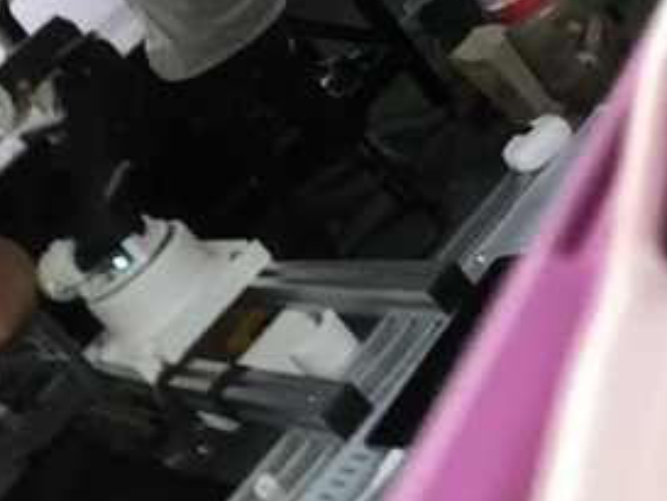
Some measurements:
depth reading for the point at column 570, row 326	72 mm
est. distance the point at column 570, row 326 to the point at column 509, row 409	7 mm
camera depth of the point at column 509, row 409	69 mm
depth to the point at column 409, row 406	753 mm
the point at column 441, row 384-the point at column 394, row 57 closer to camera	The point at column 441, row 384
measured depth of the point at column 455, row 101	3636 mm
